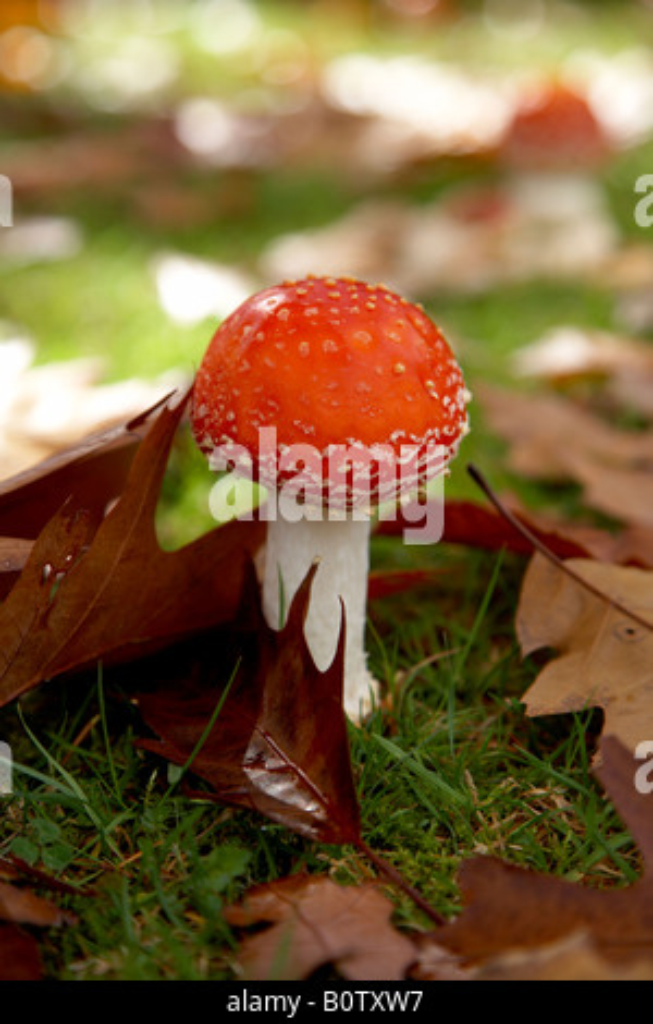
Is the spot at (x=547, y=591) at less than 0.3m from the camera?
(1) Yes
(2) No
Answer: 2
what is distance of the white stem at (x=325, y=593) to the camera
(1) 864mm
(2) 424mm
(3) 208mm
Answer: 2
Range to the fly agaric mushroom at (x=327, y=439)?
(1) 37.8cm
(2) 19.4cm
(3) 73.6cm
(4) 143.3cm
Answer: 1
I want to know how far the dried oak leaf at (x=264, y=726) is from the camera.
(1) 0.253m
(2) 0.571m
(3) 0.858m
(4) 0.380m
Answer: 4
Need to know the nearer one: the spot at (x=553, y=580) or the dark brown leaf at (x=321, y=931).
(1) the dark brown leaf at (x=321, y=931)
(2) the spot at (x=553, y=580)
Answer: 1
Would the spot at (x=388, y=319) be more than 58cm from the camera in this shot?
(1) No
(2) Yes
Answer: 1
